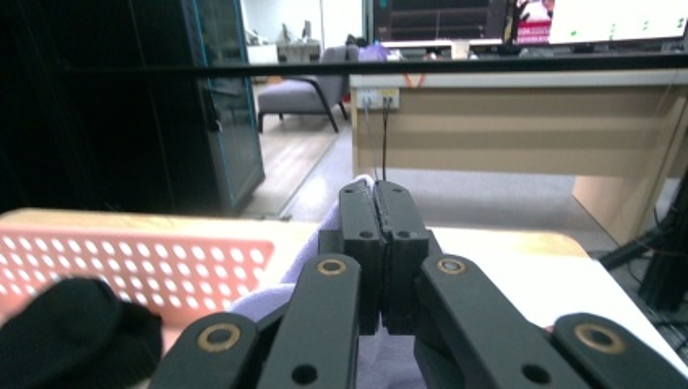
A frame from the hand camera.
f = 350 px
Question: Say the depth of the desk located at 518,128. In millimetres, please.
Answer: The camera is 1424 millimetres from the desk located at 518,128.

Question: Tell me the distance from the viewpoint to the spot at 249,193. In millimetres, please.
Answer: I'd say 2036 millimetres.

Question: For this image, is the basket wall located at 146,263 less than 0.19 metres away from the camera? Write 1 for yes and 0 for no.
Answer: 0

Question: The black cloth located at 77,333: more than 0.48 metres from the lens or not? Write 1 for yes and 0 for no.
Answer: 0

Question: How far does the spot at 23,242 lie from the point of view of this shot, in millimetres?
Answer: Roughly 280 millimetres.

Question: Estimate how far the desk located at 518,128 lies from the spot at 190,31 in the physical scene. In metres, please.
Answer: Approximately 1.352 metres.

